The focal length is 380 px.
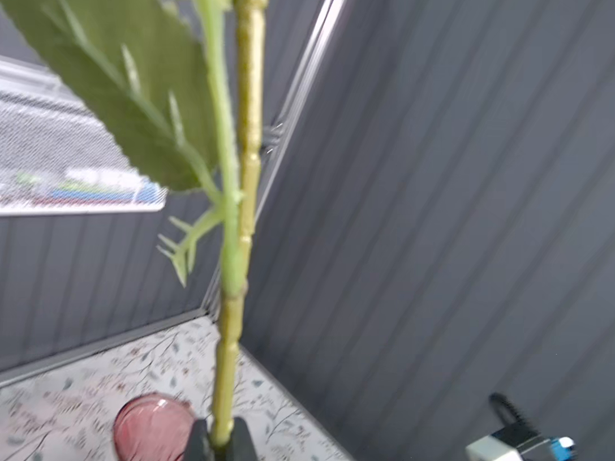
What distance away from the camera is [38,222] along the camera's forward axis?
48.8 cm

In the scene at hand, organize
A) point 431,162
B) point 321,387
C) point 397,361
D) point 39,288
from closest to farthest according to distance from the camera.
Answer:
point 39,288 → point 431,162 → point 397,361 → point 321,387

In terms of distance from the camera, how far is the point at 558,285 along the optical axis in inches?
26.87

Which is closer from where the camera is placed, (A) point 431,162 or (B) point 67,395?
(B) point 67,395

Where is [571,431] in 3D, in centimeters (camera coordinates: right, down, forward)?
(38.0, 28.2, 68.9)

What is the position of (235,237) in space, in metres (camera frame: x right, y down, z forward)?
(-0.014, 0.001, 0.071)

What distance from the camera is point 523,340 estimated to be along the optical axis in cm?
70.7

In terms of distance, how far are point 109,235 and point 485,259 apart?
641 mm

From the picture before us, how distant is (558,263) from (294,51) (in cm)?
56.4

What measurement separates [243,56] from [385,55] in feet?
2.533

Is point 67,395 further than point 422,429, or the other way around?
point 422,429

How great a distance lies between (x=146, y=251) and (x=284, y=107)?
41.9 cm

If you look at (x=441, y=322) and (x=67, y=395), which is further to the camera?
(x=441, y=322)

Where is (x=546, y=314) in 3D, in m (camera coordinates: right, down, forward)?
(0.351, 0.120, 0.691)

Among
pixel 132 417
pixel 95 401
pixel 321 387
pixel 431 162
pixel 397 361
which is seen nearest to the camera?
pixel 132 417

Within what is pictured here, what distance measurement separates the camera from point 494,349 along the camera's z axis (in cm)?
72.5

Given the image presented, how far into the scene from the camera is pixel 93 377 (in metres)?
0.621

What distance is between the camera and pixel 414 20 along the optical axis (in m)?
0.741

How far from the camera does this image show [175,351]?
784 mm

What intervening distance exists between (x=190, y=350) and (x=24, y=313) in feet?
1.177

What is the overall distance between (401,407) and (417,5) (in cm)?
69.7

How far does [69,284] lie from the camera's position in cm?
59.0

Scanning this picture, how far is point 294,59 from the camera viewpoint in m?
0.802
